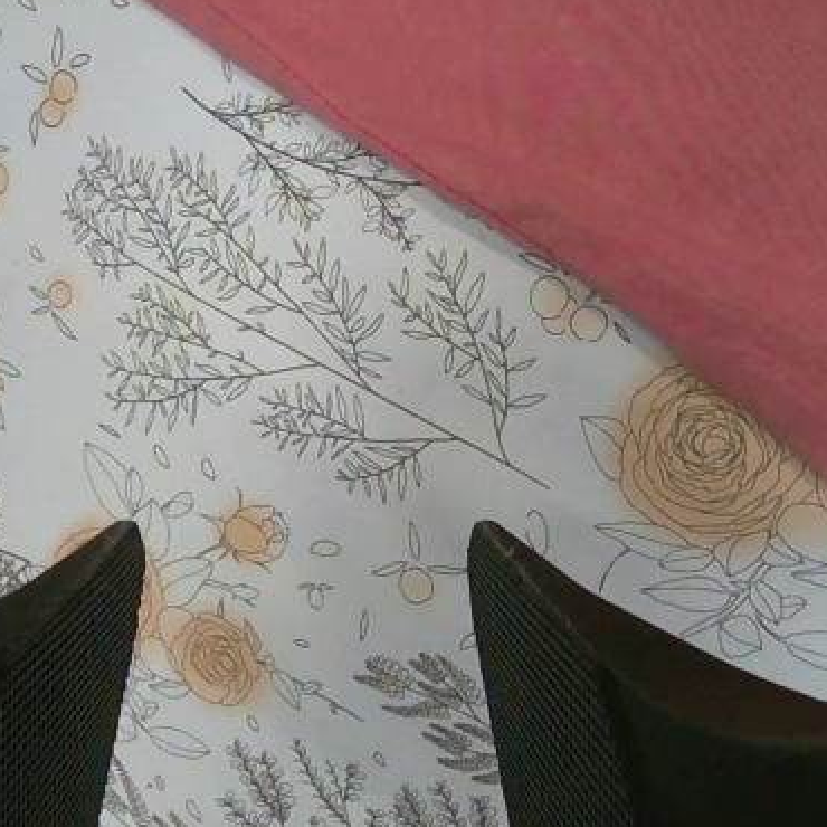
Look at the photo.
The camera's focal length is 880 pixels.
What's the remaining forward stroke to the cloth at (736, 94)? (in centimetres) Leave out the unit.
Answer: 8.5
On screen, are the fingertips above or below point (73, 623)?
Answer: above
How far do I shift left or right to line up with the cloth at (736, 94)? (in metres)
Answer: right: 0.088
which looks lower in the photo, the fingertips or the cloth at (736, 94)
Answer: the fingertips
